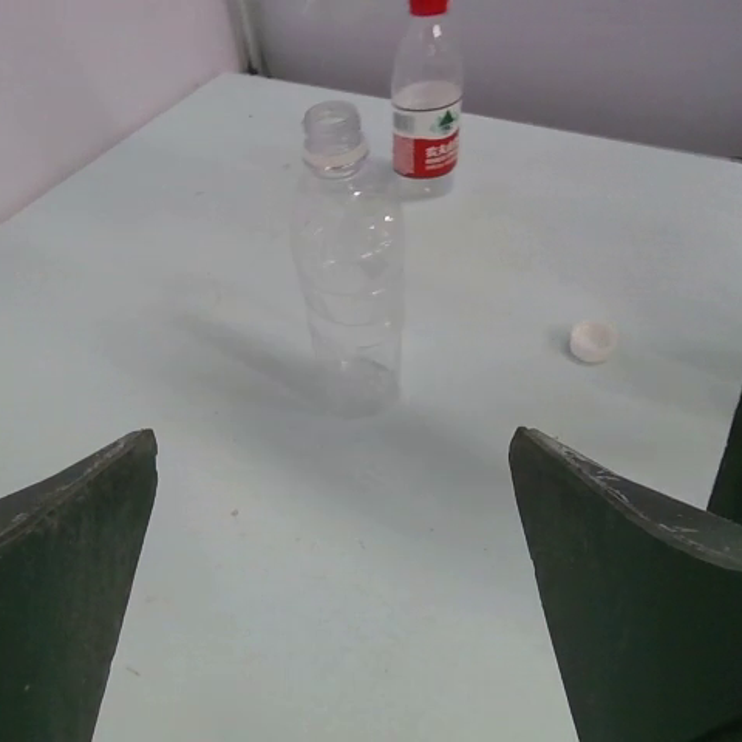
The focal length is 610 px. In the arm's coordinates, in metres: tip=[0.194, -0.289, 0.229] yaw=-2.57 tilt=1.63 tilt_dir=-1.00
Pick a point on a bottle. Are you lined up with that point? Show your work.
Bottle: at (347, 228)
Going straight down, the gripper lands at: (389, 698)
Error right in the image ≈ -0.001 m
Error up in the image ≈ 0.176 m
Image right, in the arm's axes = (cos(yaw), sin(yaw)) = (cos(-2.57), sin(-2.57)) = (-0.841, -0.541)
Image up, in the arm's axes = (-sin(yaw), cos(yaw)) = (0.541, -0.841)
Move = error right × image right + error up × image up = -0.001 × (-0.841, -0.541) + 0.176 × (0.541, -0.841) = (0.096, -0.147) m
Goal = tip + move = (0.194, -0.289) + (0.096, -0.147) = (0.290, -0.436) m
Length of the move = √(0.096² + (-0.147)²) = 0.176 m
Lined up (within 0.02 m)? 0.176 ≥ 0.02, so no
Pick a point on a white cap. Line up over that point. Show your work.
White cap: at (591, 339)
Going straight down, the gripper lands at: (389, 698)
Error right in the image ≈ 0.160 m
Error up in the image ≈ 0.229 m
Image right, in the arm's axes = (cos(yaw), sin(yaw)) = (cos(-2.57), sin(-2.57)) = (-0.841, -0.541)
Image up, in the arm's axes = (-sin(yaw), cos(yaw)) = (0.541, -0.841)
Move = error right × image right + error up × image up = 0.160 × (-0.841, -0.541) + 0.229 × (0.541, -0.841) = (-0.011, -0.279) m
Goal = tip + move = (0.194, -0.289) + (-0.011, -0.279) = (0.183, -0.568) m
Length of the move = √((-0.011)² + (-0.279)²) = 0.279 m
Lined up already (within 0.02 m)? 0.279 ≥ 0.02, so no
